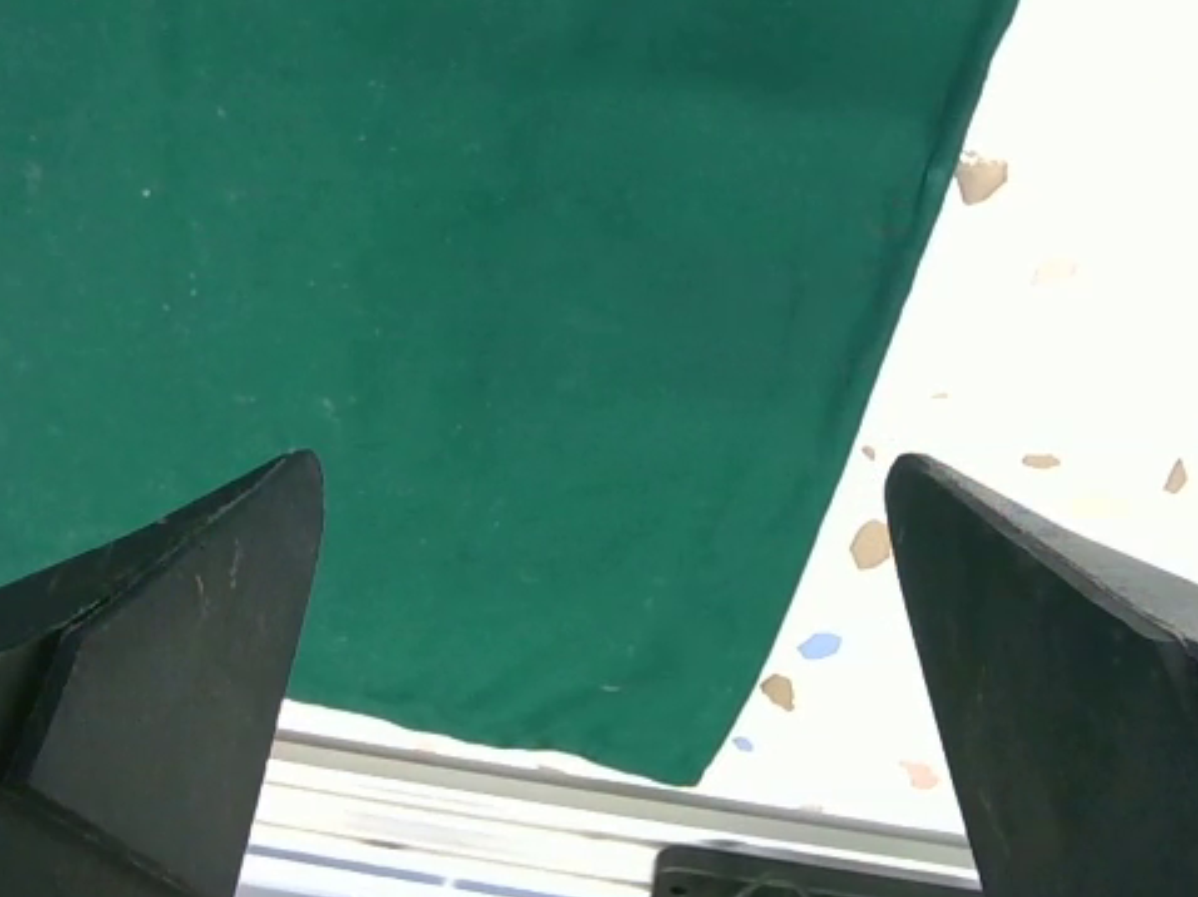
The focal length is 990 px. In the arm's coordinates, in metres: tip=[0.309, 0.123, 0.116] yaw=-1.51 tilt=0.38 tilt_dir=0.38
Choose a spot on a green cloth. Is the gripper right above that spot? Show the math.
Green cloth: pixel (459, 119)
Going straight down, the gripper lands at: (660, 221)
Offset right in the picture ≈ -0.047 m
Offset up in the picture ≈ 0.024 m
Picture right, in the arm's axes = (cos(yaw), sin(yaw)) = (cos(-1.51), sin(-1.51)) = (0.061, -0.998)
Picture up, in the arm's axes = (-sin(yaw), cos(yaw)) = (0.998, 0.061)
Move = offset right × picture right + offset up × picture up = -0.047 × (0.061, -0.998) + 0.024 × (0.998, 0.061) = (0.021, 0.048) m
Target = tip + move = (0.309, 0.123) + (0.021, 0.048) = (0.330, 0.171) m
Length of the move = √(0.021² + 0.048²) = 0.052 m
Lined up (within 0.02 m)? 0.052 ≥ 0.02, so no
